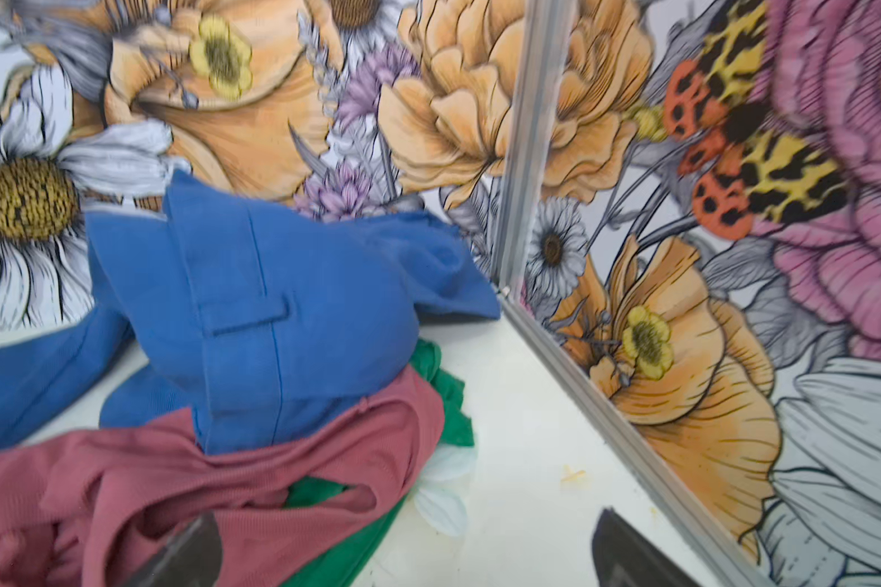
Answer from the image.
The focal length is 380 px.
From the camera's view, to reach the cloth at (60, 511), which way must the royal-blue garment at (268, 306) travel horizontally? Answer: left
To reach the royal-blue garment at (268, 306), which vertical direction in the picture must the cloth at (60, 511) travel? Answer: up
